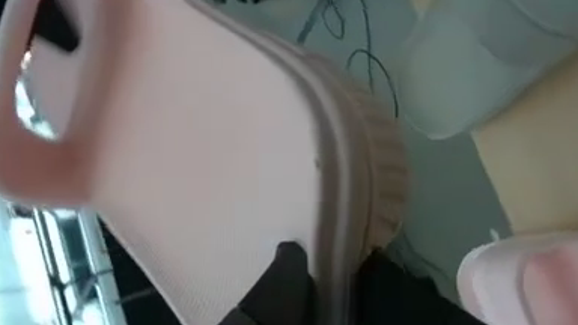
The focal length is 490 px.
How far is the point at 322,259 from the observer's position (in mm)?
92

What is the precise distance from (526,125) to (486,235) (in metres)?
1.937

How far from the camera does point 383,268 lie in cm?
9.0

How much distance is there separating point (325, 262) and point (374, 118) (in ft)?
0.103

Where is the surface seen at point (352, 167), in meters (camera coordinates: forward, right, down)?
(0.092, 0.012, 0.001)

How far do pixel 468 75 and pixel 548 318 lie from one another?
152 millimetres

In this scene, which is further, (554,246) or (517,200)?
(517,200)

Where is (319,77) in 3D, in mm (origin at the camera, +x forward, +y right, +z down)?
(102, 6, -18)

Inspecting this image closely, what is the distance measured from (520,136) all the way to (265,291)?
0.291 m

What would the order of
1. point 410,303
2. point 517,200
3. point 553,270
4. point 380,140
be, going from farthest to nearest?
point 517,200 → point 553,270 → point 380,140 → point 410,303

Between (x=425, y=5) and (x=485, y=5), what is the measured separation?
0.125 meters

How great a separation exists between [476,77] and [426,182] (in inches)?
86.83

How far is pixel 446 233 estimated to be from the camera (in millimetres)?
2397

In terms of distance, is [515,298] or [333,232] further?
[515,298]

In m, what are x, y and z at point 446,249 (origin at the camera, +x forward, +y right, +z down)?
(2.435, 0.791, 0.437)

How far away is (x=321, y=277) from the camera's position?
9.2 centimetres

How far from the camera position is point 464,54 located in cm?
31.3

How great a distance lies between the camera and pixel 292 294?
0.078m

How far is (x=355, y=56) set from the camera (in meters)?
2.873

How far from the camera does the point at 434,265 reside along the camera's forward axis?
2.607 metres

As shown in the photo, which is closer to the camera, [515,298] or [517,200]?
[515,298]

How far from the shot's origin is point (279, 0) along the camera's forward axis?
391.0 centimetres

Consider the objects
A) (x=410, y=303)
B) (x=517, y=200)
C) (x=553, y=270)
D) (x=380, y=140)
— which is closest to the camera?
(x=410, y=303)
